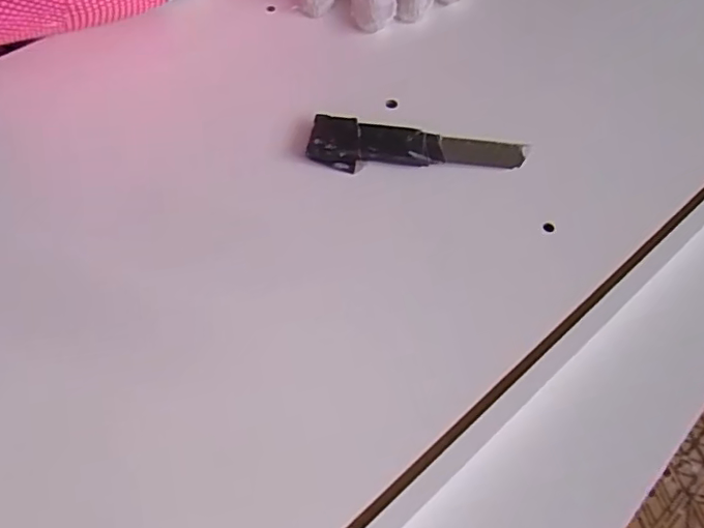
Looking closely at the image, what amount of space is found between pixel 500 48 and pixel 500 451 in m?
0.426

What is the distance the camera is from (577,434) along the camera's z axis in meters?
0.226

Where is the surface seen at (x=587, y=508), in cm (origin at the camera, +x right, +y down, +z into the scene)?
(8.1, 8.4, 20.5)

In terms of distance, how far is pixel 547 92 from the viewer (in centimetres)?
48.4

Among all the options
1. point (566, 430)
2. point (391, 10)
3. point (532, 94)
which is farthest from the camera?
point (532, 94)

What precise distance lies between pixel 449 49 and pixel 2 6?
0.429m

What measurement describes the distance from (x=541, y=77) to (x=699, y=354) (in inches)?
12.69

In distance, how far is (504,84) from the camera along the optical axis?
51.7 centimetres

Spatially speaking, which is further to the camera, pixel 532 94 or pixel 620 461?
pixel 532 94

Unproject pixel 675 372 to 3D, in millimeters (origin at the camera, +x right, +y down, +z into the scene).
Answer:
(127, 43, 237)

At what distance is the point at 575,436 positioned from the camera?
0.739ft

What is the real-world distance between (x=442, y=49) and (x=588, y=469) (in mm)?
457

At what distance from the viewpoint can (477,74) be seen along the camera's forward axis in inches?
21.13

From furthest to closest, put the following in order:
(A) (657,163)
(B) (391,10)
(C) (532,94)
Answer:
(C) (532,94), (A) (657,163), (B) (391,10)

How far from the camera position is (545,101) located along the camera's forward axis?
1.573 ft

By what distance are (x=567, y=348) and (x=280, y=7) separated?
0.752 feet

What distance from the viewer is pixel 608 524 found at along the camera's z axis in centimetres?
20.2

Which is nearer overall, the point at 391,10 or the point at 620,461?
the point at 620,461

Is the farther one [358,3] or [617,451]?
[358,3]

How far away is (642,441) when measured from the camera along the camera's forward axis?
21.9 centimetres

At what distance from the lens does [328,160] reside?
0.834 feet

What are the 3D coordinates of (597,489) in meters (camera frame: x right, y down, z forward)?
(0.086, 0.079, 0.209)

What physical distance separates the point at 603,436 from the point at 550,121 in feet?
0.997
